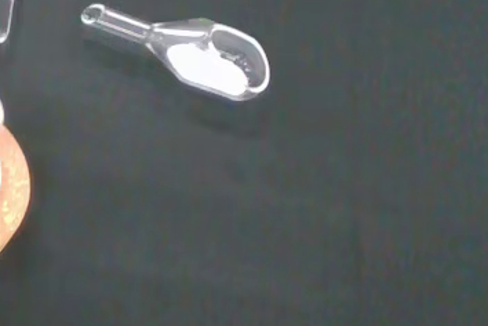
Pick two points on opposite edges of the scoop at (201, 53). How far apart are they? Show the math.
Actual size ~ 10.8 cm
Opposite edges: (82, 14), (269, 76)
Size in the image = sqrt((269 - 82)**2 + (76 - 14)**2) = 197 px
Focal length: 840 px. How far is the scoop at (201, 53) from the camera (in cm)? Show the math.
Depth = focal length * actual size / size in the image = 840 * 10.8 / 197 = 46.1 cm
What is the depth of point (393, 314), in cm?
47.0
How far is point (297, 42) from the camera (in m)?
0.502
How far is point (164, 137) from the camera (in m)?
0.445
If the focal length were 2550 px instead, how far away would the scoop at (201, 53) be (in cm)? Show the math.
Depth = focal length * actual size / size in the image = 2550 * 10.8 / 197 = 139.8 cm
